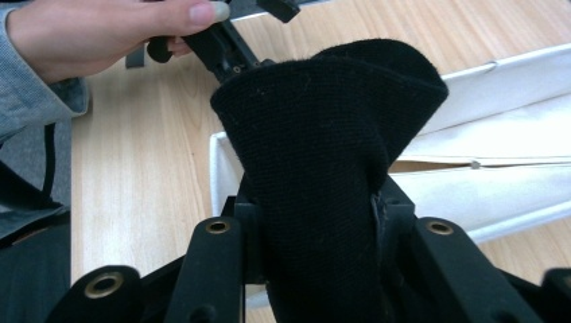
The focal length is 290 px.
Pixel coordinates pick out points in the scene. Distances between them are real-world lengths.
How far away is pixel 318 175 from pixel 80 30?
231 mm

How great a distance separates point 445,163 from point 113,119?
1.078ft

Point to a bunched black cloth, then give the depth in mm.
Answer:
(323, 167), 69 mm

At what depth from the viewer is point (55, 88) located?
0.29 metres

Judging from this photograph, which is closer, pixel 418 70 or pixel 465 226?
pixel 418 70

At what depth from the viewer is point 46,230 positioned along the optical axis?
35.5 centimetres

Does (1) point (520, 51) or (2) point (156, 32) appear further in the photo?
(1) point (520, 51)

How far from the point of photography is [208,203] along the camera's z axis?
10.48 inches

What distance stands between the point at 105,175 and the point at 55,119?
0.07m

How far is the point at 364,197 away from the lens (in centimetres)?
7.7

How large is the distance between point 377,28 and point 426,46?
0.06 meters

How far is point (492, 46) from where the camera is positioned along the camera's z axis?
1.103ft

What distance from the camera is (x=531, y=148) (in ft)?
0.89

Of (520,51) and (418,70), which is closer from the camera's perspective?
(418,70)

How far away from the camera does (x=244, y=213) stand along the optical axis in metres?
0.08

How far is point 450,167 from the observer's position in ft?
0.86

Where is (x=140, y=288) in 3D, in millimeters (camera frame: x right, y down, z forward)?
(-30, 27, 61)

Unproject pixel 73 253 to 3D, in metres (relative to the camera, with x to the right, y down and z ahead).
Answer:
(-0.182, 0.080, 0.249)
